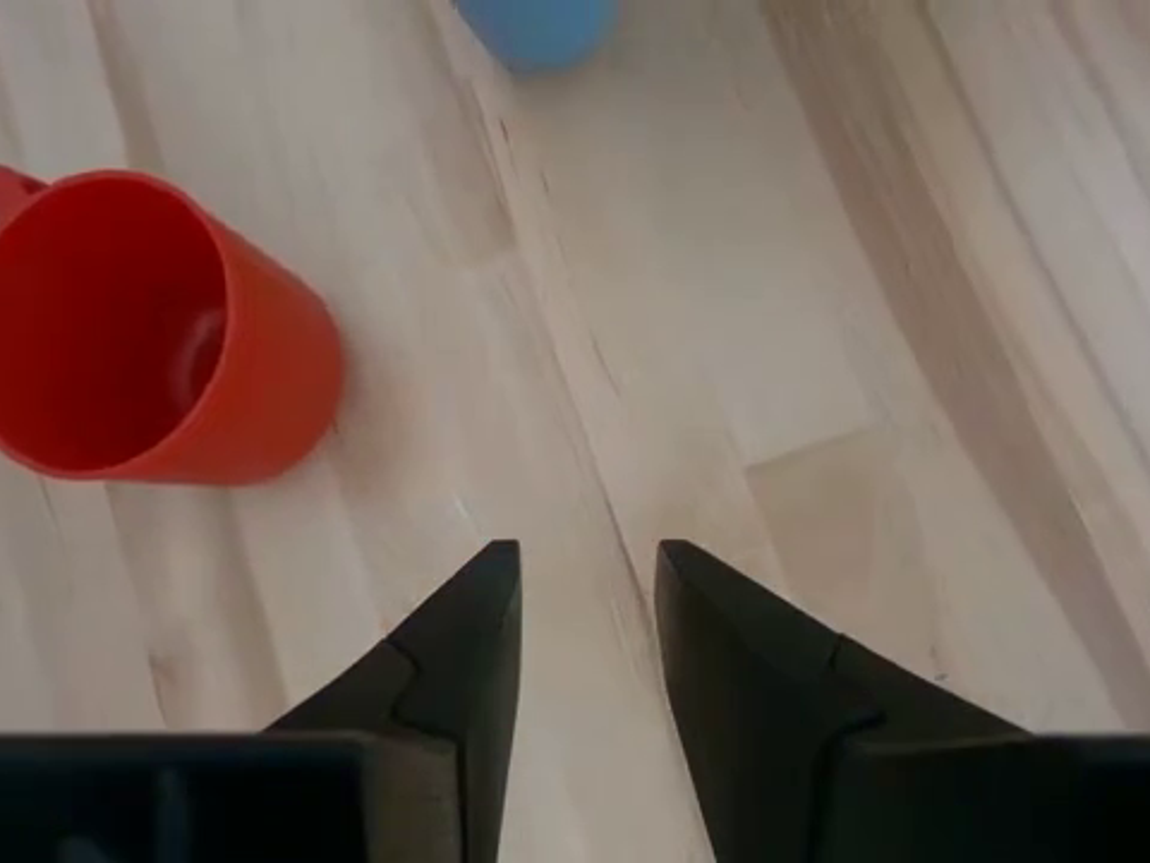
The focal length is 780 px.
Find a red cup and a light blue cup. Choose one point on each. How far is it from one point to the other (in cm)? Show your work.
Red cup: at (152, 363), depth ~ 28.2 cm
Light blue cup: at (557, 44), depth ~ 27.4 cm
Difference in the image plane ~ 18.5 cm
Depth difference = 28.2 - 27.4 = 0.8 cm
Total distance = sqrt(difference in the image plane**2 + depth difference**2) = sqrt(18.5**2 + 0.8**2) = 18.5 cm
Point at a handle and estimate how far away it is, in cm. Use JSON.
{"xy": [1, 188], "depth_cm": 23.3}
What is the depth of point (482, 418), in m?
0.283
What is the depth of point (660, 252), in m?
0.279
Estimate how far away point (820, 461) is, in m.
0.262
